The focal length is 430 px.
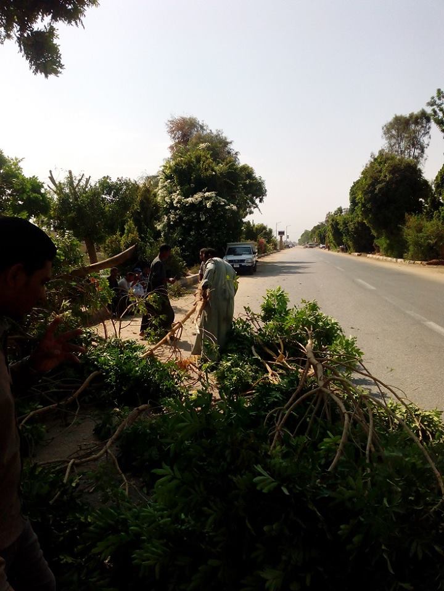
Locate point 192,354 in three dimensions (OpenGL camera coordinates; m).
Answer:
(-0.44, -0.89, -6.37)

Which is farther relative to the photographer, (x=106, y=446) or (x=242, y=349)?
(x=242, y=349)

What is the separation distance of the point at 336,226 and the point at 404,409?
6188 cm

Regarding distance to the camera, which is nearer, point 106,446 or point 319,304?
point 106,446

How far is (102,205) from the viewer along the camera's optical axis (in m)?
14.8

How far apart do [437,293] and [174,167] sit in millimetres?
15695

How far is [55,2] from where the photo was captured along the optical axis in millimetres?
6578

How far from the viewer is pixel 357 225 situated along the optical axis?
4228 centimetres

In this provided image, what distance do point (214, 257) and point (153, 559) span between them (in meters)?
5.00

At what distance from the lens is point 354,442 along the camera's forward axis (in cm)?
215

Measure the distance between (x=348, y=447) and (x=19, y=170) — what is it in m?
9.78

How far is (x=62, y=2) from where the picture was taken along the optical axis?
21.7ft

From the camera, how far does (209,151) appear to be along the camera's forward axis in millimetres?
25828

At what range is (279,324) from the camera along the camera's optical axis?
4.98 meters

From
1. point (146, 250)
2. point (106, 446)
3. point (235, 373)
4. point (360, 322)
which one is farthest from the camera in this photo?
point (146, 250)

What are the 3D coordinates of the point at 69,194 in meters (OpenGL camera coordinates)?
(-5.14, 3.39, -14.38)

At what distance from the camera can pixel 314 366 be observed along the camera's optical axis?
10.3ft

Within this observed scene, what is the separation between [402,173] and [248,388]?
29793 millimetres

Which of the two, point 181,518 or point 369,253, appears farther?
point 369,253

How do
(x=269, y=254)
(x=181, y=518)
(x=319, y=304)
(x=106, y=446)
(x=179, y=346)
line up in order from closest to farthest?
(x=181, y=518) → (x=106, y=446) → (x=179, y=346) → (x=319, y=304) → (x=269, y=254)

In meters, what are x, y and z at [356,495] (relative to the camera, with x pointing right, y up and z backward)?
(0.49, -0.74, -1.58)

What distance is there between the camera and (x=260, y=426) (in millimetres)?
2373

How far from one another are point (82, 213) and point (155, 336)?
32.4ft
